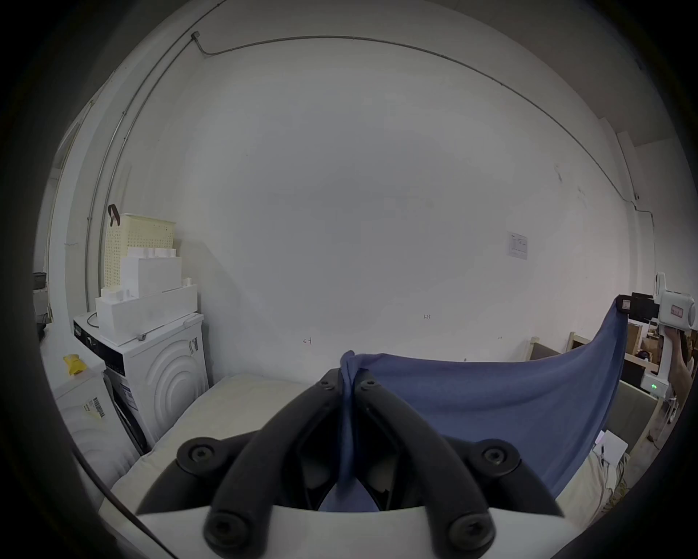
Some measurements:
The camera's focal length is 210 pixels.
- Of pixel x=283, y=162 and the pale mattress at x=243, y=400, which has the smaller depth?
- It looks like the pale mattress at x=243, y=400 is nearer.
- In this picture, how far from the camera is pixel x=259, y=326? I need it in cm.
- Depth: 105.0 cm.
- Can you tell how far pixel x=435, y=133 is from the camera? I need it in cm.
- Roughly 100.1 cm.
- distance from camera to pixel x=324, y=174? I need it in cm.
- I'd say 99.9 cm.
- Camera distance of pixel x=435, y=329? I need it in cm.
- Maybe 109.5 cm.
- Estimate depth: pixel x=192, y=282. I need it in cm.
- It's about 101.6 cm away.
- Could you tell me how far apart pixel x=324, y=174 and pixel x=192, y=282 really are? I need it in cm.
- Close to 100.2 cm.
